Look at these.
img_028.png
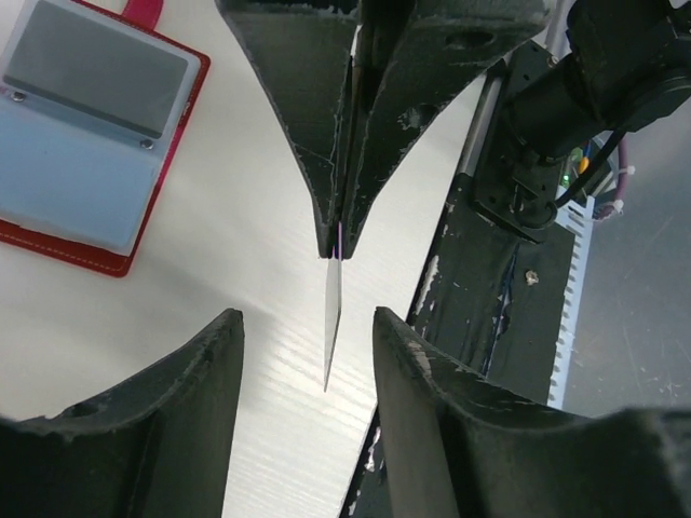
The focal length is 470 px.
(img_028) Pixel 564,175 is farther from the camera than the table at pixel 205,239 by 13.8 centimeters.
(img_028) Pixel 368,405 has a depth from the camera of 27.8 centimeters.
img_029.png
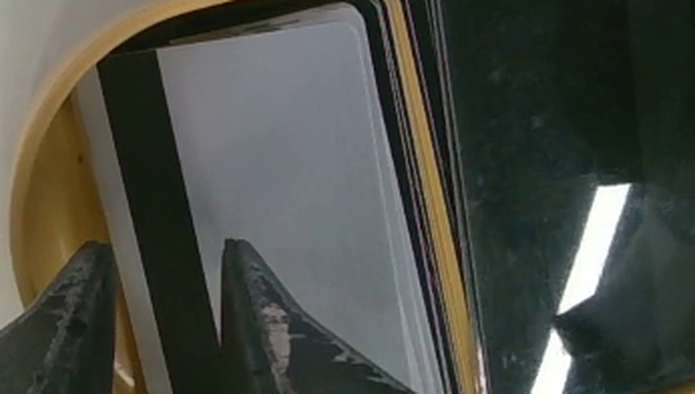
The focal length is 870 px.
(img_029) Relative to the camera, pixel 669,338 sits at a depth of 17.8 centimeters.
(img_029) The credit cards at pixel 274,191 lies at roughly 14.9 centimeters from the camera.
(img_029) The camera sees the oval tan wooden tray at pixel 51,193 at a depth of 14.3 centimeters.
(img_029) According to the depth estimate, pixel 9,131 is 16.6 centimeters from the camera.
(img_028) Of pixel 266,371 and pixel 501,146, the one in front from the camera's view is pixel 266,371.
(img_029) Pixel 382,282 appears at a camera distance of 15.5 centimeters.
